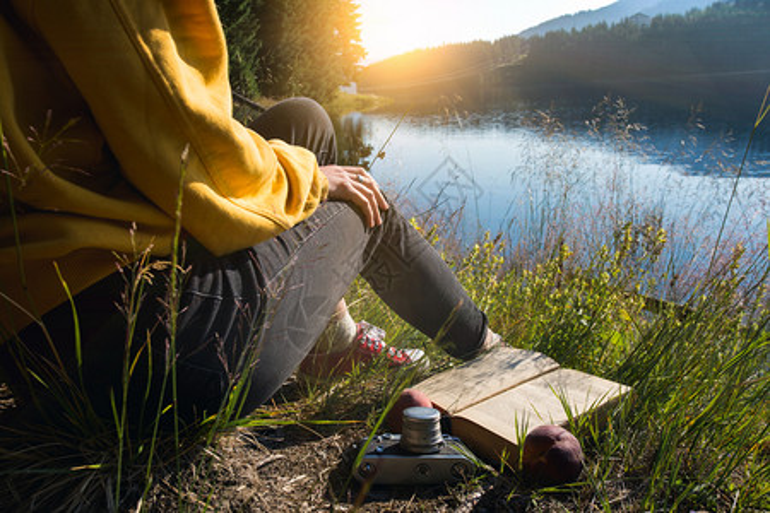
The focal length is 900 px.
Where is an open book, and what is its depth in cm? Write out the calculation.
Pixel: (514, 399)
Endpoints: (435, 406), (628, 389)
Size in the image = sqrt((628 - 435)^2 + (406 - 389)^2) = 194 px
Actual size: about 27.0 cm
Distance = focal length * actual size / size in the image = 900 * 27.0 / 194 = 125.3 cm
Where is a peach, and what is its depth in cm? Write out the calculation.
Pixel: (404, 404)
Endpoints: (385, 424), (421, 392)
Size in the image = sqrt((421 - 385)^2 + (424 - 392)^2) = 48 px
Actual size: about 6.5 cm
Distance = focal length * actual size / size in the image = 900 * 6.5 / 48 = 121.9 cm
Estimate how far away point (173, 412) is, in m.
0.972
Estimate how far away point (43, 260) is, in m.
0.863
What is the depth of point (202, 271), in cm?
93.4
